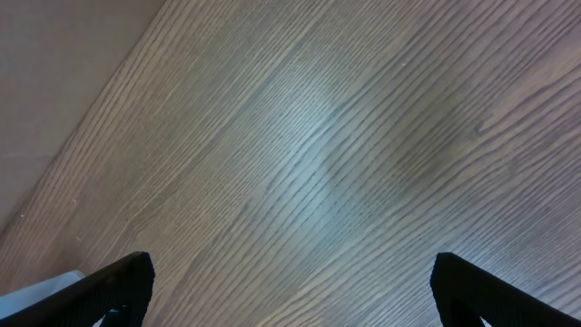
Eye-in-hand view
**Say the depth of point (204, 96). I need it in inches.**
Relative to the camera, point (204, 96) sits at a depth of 14.6 inches.

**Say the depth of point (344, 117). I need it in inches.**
Relative to the camera, point (344, 117) sits at a depth of 13.1 inches.

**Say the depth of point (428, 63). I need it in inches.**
Relative to the camera, point (428, 63) sits at a depth of 12.1 inches.

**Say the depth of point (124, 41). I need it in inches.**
Relative to the camera, point (124, 41) sits at a depth of 14.6 inches.

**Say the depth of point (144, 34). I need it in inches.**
Relative to the camera, point (144, 34) sits at a depth of 15.0 inches.

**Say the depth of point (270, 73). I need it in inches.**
Relative to the camera, point (270, 73) sits at a depth of 13.7 inches.

